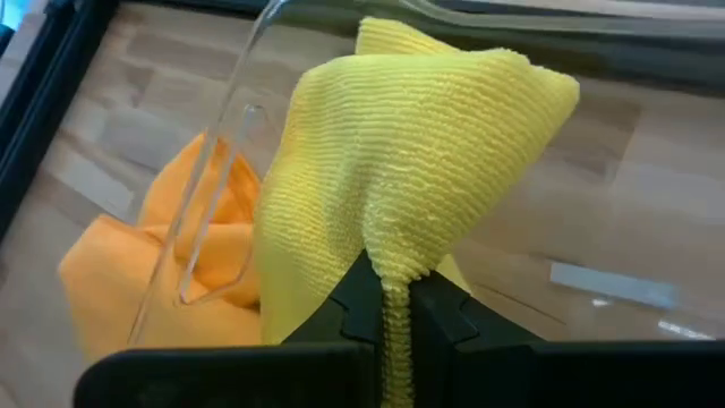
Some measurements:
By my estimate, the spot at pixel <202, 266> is 8.3 inches from the camera.
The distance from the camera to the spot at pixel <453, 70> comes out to 3.5 inches.
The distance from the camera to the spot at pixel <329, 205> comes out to 4.4 inches.
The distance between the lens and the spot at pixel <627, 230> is 6.3 inches.
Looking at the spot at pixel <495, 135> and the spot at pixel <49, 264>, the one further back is the spot at pixel <49, 264>.
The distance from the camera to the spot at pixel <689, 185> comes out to 6.1 inches.
